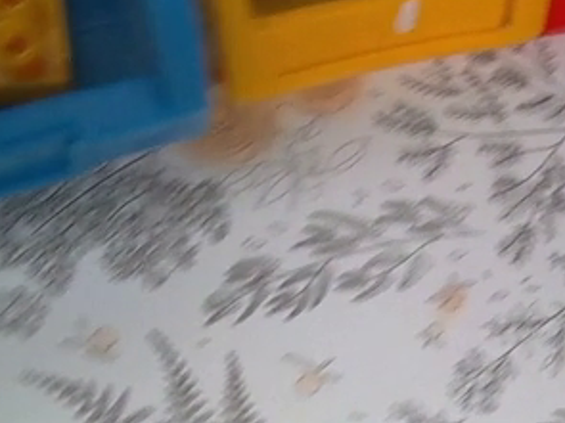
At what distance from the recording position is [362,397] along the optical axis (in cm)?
27.1

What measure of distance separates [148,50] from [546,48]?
173 mm

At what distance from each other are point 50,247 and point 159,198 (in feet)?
0.132

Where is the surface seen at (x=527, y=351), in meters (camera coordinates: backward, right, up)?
(-0.283, 0.096, -0.055)

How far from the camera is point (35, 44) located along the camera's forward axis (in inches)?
9.85

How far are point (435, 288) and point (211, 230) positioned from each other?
87 millimetres

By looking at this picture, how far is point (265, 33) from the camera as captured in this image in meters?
0.242

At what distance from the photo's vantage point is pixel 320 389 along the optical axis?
0.270 meters

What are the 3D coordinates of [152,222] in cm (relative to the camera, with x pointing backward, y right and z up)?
(-27.2, -4.5, -0.4)

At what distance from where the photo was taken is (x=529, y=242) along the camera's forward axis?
291 millimetres

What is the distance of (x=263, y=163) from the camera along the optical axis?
0.924ft

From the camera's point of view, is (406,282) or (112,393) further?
(406,282)

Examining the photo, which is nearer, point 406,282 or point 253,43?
point 253,43

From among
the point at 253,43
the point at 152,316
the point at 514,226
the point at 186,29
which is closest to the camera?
the point at 186,29

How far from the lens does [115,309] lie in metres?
0.265

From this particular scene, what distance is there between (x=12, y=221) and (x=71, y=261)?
0.078ft

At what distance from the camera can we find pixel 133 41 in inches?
10.30

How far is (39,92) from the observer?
0.835 feet

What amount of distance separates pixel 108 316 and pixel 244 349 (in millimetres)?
48

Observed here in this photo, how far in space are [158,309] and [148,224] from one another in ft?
0.098

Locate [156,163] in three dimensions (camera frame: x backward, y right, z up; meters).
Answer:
(-0.276, -0.044, 0.017)

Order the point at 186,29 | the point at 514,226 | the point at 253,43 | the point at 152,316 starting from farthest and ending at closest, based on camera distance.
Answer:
the point at 514,226 > the point at 152,316 > the point at 253,43 > the point at 186,29

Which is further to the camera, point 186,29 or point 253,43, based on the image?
point 253,43
